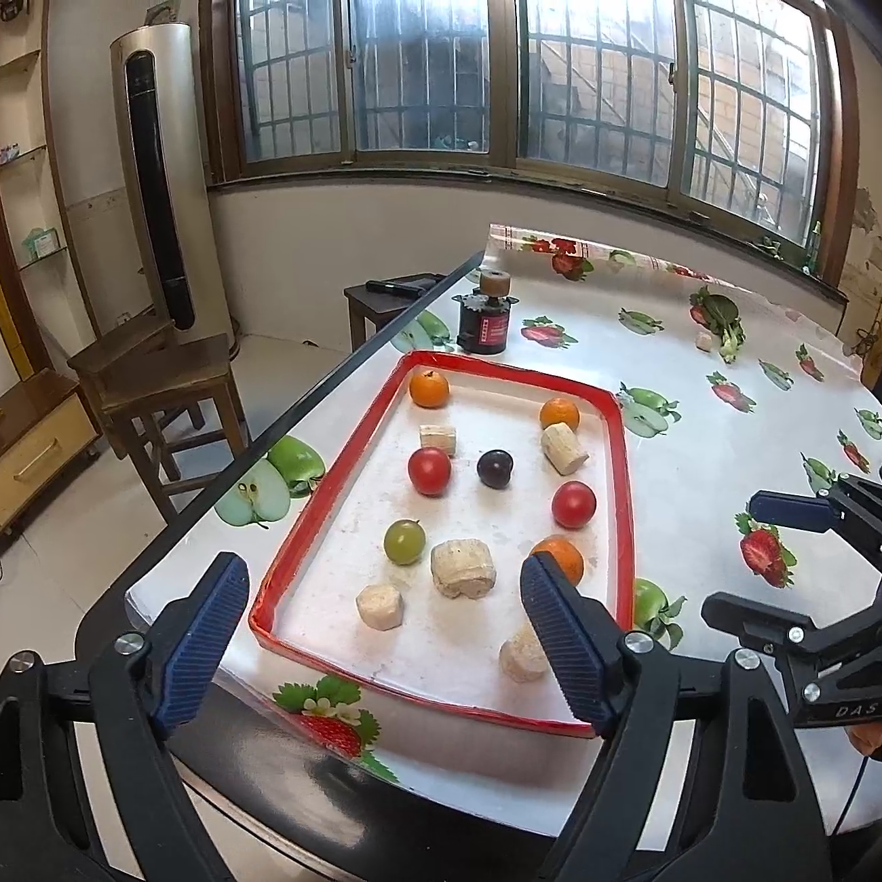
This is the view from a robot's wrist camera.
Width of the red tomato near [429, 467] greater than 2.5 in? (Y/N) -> N
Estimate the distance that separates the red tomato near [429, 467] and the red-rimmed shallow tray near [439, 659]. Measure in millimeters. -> Close to 130 mm.
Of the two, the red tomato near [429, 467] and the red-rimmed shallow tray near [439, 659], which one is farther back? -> The red tomato is further away.
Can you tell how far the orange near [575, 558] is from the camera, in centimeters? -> I'd say 22.0 cm.
